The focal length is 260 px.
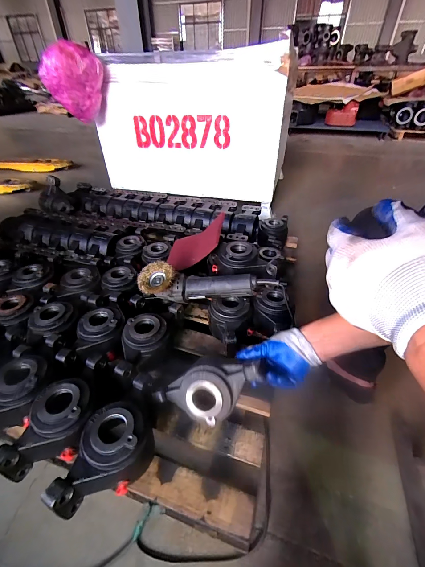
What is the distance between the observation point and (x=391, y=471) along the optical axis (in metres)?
0.567

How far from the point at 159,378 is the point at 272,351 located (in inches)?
11.12

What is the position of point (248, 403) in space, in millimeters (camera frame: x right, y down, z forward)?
(79, 260, 569)

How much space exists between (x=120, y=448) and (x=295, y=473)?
1.242ft

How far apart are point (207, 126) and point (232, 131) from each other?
0.127 meters

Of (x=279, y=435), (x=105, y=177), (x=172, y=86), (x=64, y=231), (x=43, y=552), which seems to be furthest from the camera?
(x=105, y=177)

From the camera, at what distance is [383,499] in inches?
20.65

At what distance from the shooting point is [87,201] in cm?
124.1

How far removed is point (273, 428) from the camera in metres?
0.637

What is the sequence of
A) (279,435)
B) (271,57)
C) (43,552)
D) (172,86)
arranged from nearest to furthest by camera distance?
(43,552) → (279,435) → (271,57) → (172,86)

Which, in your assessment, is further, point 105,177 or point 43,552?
point 105,177

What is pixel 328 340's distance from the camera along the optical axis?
46.6 cm

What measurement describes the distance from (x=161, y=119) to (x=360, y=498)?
1589mm

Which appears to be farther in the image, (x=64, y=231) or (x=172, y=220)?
(x=172, y=220)

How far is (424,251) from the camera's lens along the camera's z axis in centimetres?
19.1

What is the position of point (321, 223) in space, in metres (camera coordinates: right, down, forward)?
(0.592, -0.327, 1.422)

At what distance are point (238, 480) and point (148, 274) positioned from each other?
0.499 metres

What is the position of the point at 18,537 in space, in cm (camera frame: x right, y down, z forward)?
(-35.1, 45.9, 47.4)

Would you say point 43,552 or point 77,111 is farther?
point 77,111

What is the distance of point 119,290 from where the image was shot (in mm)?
757

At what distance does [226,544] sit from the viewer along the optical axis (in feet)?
1.539

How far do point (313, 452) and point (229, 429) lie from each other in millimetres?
223

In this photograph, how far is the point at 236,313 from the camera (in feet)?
2.164
